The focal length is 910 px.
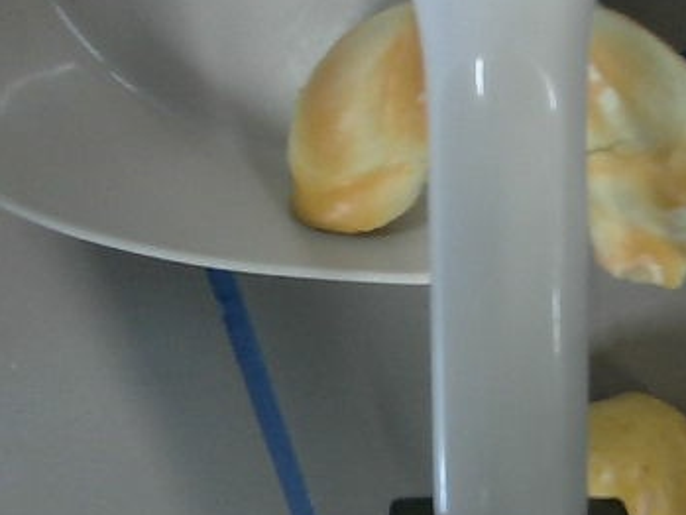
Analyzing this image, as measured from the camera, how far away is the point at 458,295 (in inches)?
5.11

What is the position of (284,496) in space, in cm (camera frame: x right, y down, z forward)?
(-2.0, 8.5, 33.1)

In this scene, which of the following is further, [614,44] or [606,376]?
[606,376]

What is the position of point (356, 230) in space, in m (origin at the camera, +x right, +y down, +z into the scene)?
(0.003, -0.007, 0.223)

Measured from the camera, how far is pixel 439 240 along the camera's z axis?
0.131 meters

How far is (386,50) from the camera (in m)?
0.195

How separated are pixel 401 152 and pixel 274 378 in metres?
0.124

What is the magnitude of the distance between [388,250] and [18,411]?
20.2 centimetres

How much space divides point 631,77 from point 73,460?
272 millimetres

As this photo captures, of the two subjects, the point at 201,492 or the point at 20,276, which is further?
the point at 201,492

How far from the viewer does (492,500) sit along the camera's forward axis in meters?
0.132

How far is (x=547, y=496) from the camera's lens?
131 millimetres

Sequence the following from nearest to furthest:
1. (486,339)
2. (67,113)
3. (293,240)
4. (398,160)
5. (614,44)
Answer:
1. (486,339)
2. (614,44)
3. (398,160)
4. (293,240)
5. (67,113)

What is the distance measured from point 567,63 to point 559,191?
18 mm

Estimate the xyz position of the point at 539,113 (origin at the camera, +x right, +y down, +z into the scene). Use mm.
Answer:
(27, -20, 121)

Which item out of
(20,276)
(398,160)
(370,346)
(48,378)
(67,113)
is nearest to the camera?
(398,160)

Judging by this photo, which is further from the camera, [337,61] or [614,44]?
[337,61]

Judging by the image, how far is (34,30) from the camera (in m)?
0.252

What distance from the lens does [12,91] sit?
24.5 cm

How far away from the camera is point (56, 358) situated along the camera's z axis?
337mm

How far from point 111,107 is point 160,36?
2.4 centimetres

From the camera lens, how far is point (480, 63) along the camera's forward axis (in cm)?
12.2

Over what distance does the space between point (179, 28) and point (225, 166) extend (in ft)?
0.125
